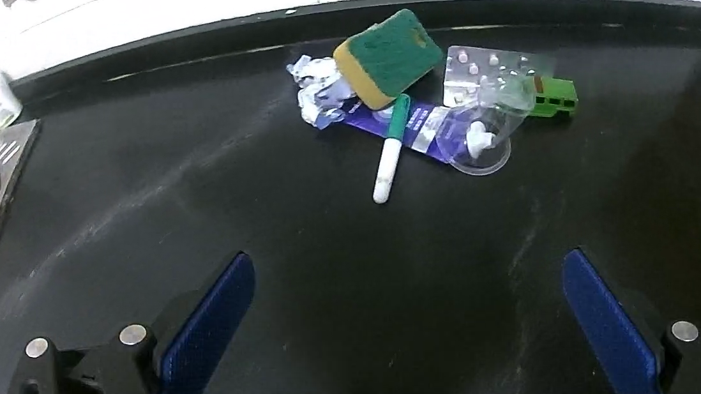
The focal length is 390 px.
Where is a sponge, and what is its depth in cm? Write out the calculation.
Pixel: (389, 64)
Edges: (366, 30), (409, 88)
Span in the image = √((409 - 366)² + (88 - 30)²) = 72 px
Real span ≈ 6.4 cm
Distance from the camera = focal length · real span / span in the image = 390 · 6.4 / 72 = 34.7 cm
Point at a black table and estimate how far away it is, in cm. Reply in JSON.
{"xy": [468, 239], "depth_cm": 28.2}
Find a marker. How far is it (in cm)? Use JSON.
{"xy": [389, 156], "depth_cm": 31.3}
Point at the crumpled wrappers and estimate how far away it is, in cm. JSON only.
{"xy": [319, 96], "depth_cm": 31.5}
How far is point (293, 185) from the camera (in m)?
0.315
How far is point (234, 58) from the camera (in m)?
0.427
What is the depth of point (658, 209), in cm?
28.9
